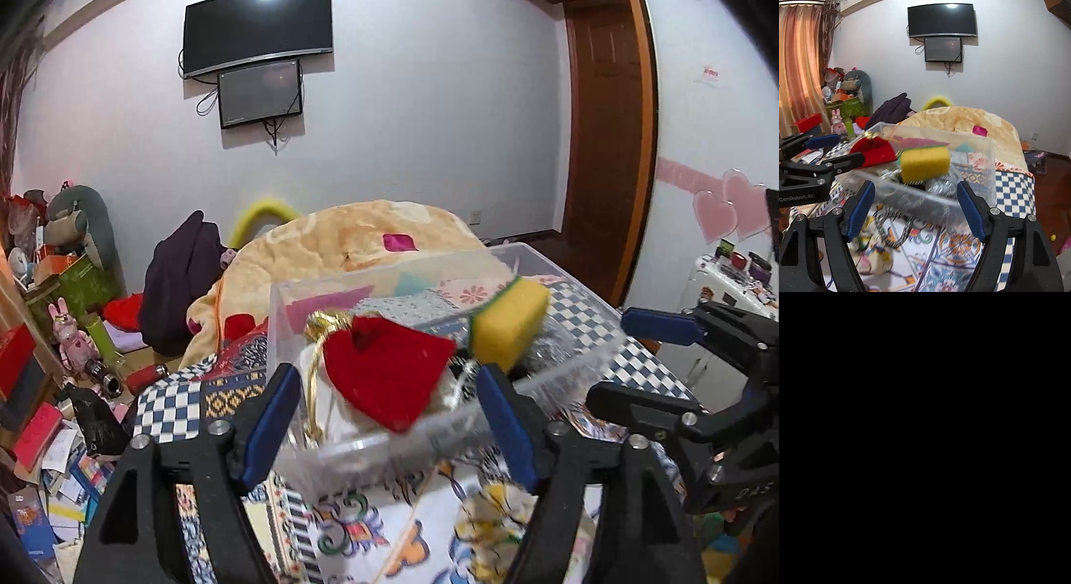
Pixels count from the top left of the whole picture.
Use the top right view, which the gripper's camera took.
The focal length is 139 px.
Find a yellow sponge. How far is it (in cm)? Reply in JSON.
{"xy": [924, 165], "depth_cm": 17.0}
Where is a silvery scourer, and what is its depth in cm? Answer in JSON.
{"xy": [941, 185], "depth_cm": 16.9}
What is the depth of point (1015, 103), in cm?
120.1
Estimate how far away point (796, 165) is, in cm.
9.2
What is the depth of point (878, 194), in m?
0.20
